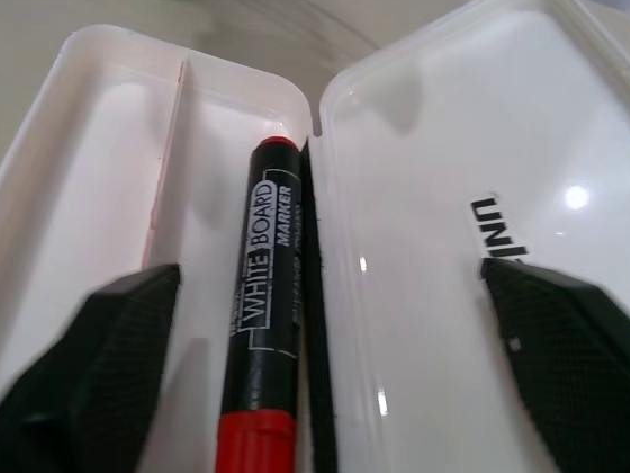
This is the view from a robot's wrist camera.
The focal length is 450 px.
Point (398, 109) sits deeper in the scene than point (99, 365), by 9 centimetres.
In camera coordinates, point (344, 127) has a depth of 16 centimetres.
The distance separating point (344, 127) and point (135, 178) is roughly 7 centimetres.
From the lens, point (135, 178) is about 14 centimetres away.
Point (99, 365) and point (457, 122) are 12 centimetres apart.
